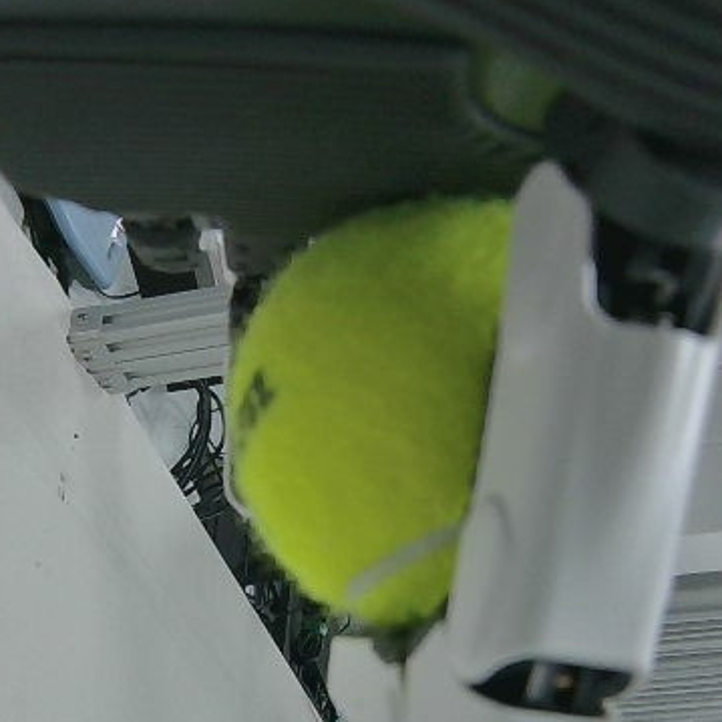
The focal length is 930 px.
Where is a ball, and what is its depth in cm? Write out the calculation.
Pixel: (363, 352)
Edge pixels: (324, 602), (387, 208)
Size in the image = √((387 - 324)² + (602 - 208)²) = 399 px
Real size ≈ 4.9 cm
Distance = focal length · real size / size in the image = 930 · 4.9 / 399 = 11.4 cm
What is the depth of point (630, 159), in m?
0.078
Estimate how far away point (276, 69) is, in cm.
8.6
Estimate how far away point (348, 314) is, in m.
0.105
